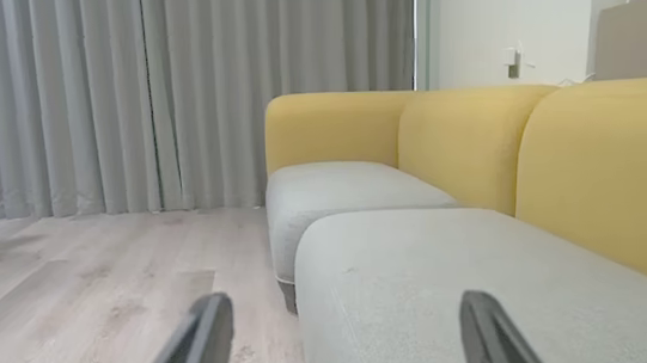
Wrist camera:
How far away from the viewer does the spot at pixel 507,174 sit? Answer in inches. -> Its depth is about 64.5 inches.
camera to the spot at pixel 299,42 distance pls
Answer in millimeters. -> Around 3557 millimeters.
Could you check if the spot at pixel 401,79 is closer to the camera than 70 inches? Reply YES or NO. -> NO
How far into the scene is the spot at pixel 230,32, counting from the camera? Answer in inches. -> 137.7 inches from the camera.
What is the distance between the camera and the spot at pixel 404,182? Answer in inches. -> Roughly 79.1 inches.
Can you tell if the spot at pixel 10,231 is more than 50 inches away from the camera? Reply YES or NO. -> YES
